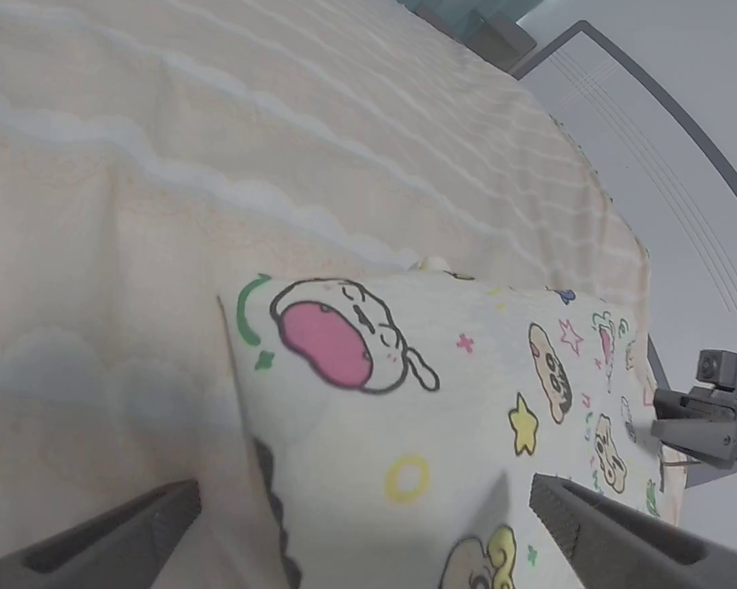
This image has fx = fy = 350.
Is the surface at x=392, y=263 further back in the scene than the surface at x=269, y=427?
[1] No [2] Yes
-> [2]
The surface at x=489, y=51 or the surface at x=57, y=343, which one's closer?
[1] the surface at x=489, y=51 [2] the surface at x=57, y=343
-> [2]
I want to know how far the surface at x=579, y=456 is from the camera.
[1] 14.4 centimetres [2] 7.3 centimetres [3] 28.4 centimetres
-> [1]
